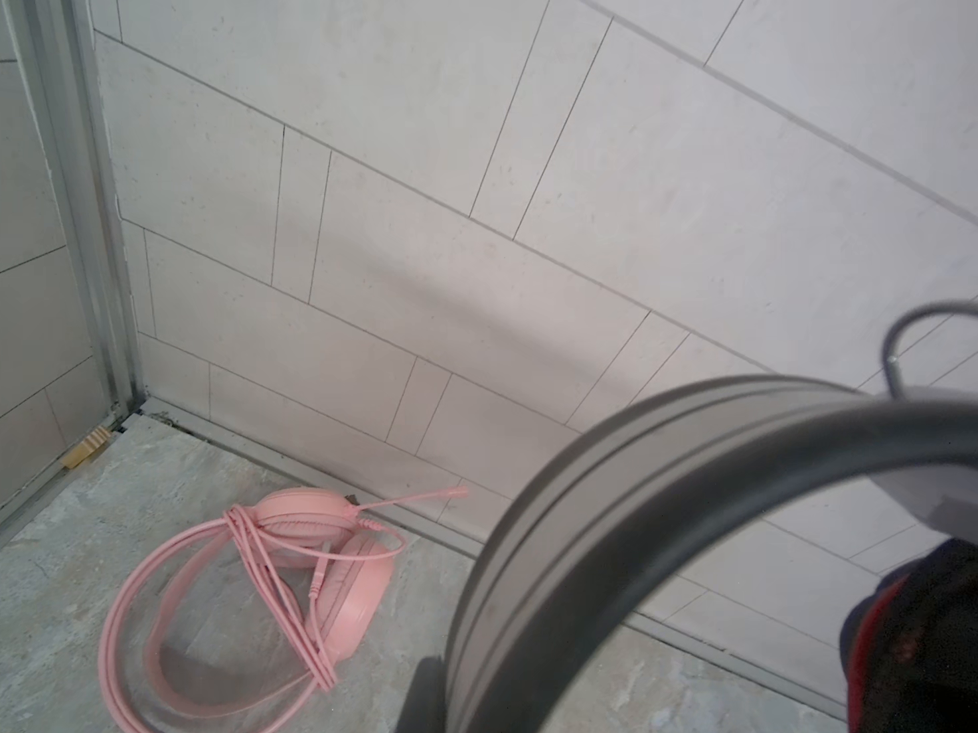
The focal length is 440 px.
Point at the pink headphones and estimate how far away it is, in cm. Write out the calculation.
Pixel: (303, 529)
Opposite edges: (222, 517), (336, 663)
Apparent size = sqrt((336 - 222)**2 + (663 - 517)**2) = 185 px
Actual size ~ 16.0 cm
Distance from the camera = focal length * actual size / apparent size = 440 * 16.0 / 185 = 38.1 cm
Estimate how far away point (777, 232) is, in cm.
30.1
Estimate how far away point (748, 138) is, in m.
0.273
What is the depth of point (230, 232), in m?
0.393
